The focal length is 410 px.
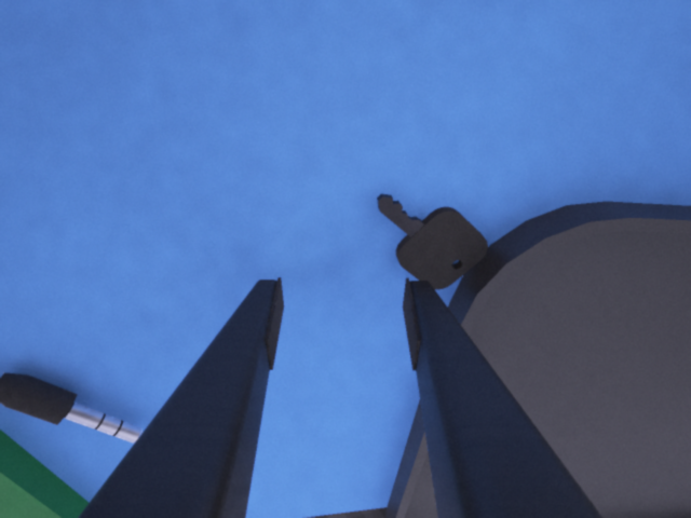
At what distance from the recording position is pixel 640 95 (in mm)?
126

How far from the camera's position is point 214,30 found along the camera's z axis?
104 mm

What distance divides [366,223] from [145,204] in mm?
70

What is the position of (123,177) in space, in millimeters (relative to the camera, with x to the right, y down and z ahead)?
(-65, -24, 121)

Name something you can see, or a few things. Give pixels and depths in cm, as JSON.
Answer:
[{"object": "tray", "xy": [586, 352], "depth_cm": 18.4}, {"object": "plug", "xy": [58, 406], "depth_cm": 15.4}, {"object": "key", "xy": [435, 243], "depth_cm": 14.2}]

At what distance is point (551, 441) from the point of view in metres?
0.221

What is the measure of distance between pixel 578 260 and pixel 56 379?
20.5 centimetres

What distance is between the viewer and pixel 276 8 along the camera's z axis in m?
0.103

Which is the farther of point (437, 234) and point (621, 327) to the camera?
point (621, 327)

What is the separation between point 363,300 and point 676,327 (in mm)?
143

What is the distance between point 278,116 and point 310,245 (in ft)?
0.144

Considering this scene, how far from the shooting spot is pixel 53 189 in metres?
0.120

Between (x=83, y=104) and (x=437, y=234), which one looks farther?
(x=437, y=234)

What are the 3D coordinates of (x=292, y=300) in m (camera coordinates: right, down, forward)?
(-0.020, 0.015, 0.152)

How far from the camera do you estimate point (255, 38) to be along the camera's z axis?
106 millimetres

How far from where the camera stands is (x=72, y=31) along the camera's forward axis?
0.100 m

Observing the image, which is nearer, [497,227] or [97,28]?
[97,28]

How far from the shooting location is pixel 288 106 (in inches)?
4.55
